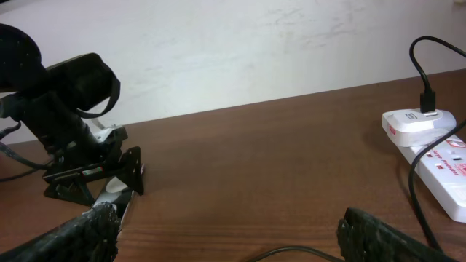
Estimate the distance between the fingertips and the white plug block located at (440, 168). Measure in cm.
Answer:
30
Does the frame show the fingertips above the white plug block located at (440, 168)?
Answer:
no
